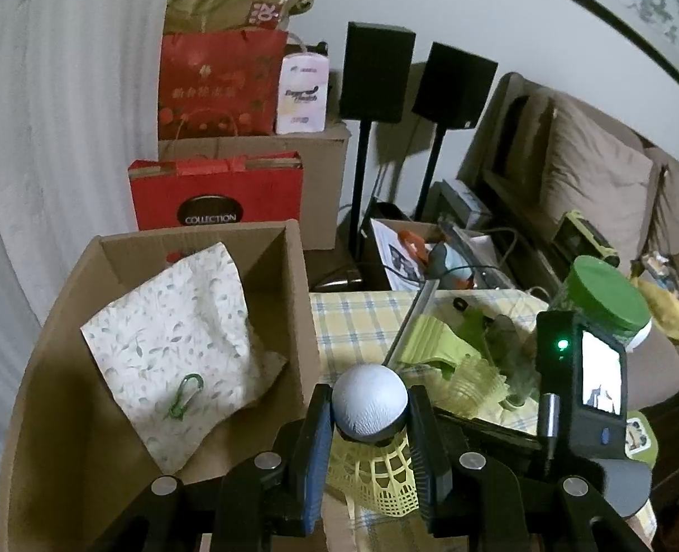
Seen from the camera, the spot at pixel 426,484 lies at a depth of 7.0 cm.
Measured point to point, the spot at pixel 593,309 and the spot at pixel 426,484 are 26.9 cm apart.
The spot at pixel 186,152 is more remote from the camera than the spot at pixel 593,429 by 44.6 cm.
The estimated distance from the spot at pixel 632,206 to the spot at pixel 593,429 is 115.8 cm.
In the real scene, the spot at pixel 328,420 and the spot at pixel 545,460 are separated by 11.5 cm, point to point.
The scene depth at the spot at pixel 632,206 is 83.7 cm.
The spot at pixel 328,420 has a depth from the camera of 10.0 cm.
The spot at pixel 593,309 sits 24.4 cm from the camera.
